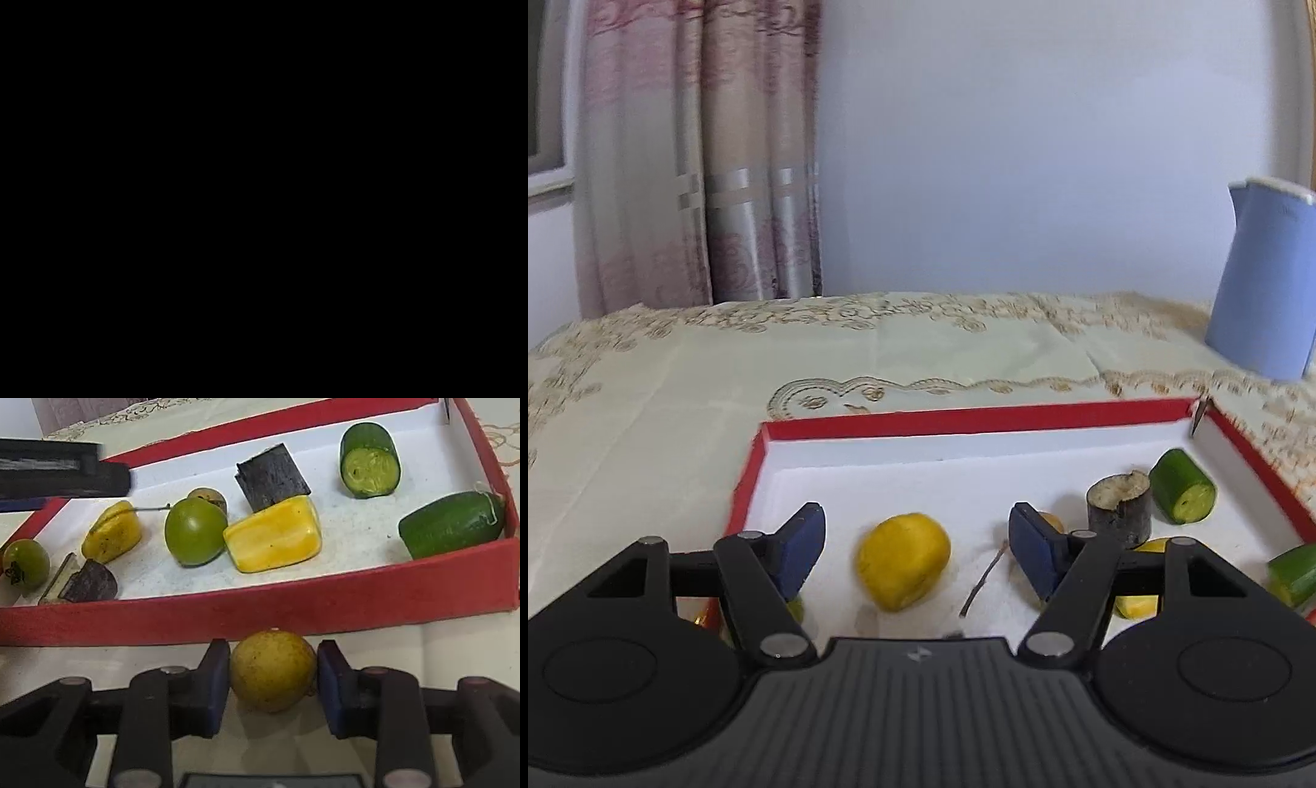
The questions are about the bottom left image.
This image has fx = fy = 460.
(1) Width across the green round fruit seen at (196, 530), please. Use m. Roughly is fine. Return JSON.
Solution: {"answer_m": 0.03}
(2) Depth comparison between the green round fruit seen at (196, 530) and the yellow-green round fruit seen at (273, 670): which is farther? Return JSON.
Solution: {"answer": "green round fruit"}
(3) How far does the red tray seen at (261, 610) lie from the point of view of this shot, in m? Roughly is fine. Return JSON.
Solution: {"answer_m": 0.18}
